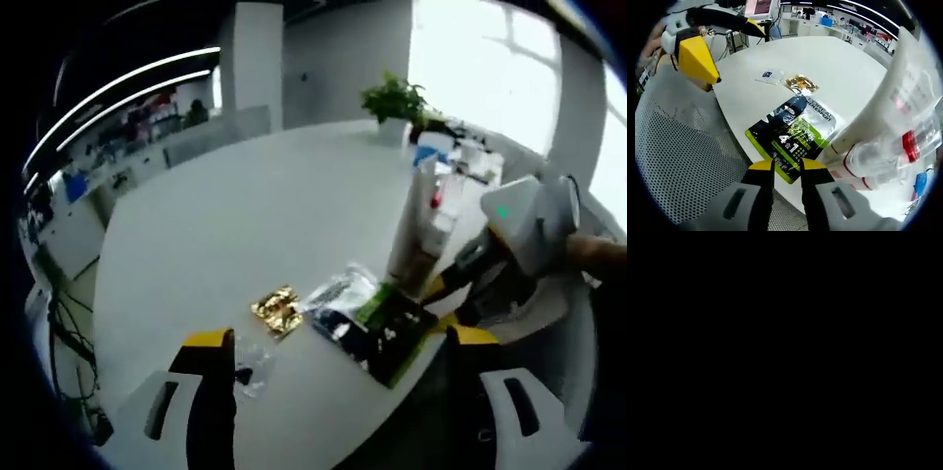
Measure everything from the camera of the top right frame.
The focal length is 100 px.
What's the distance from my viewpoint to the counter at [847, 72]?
307 millimetres
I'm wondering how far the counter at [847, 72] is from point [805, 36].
466 millimetres
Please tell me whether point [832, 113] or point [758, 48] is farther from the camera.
point [758, 48]
